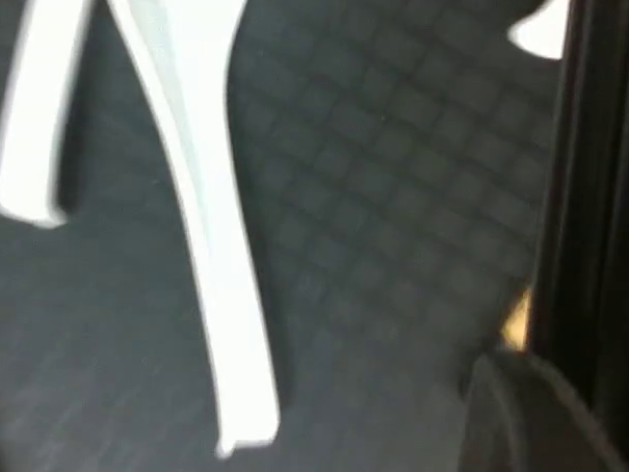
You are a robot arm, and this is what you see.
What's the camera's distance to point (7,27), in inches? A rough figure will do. Estimated at 9in.
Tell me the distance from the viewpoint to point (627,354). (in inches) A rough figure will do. The depth is 5in.
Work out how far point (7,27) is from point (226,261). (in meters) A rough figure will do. My estimate is 0.08m.
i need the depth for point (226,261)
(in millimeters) Close to 229mm.
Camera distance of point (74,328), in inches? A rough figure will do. I'd estimate 9in.
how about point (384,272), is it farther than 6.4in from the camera Yes.
